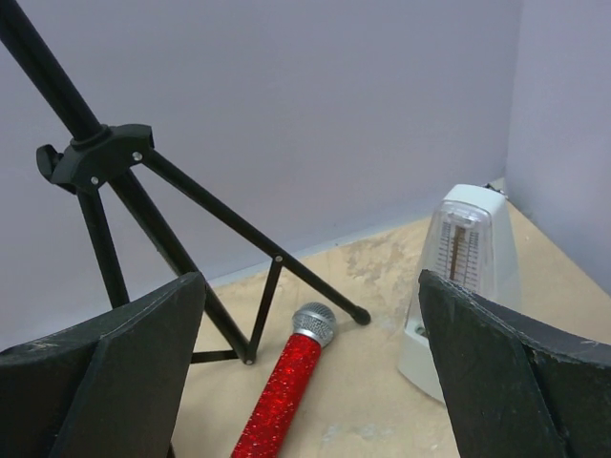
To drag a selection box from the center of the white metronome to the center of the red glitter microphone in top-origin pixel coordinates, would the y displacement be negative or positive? positive
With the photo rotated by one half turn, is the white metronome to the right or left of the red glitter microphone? left
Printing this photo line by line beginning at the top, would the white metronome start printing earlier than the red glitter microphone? yes
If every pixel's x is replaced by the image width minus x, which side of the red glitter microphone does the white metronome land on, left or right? left
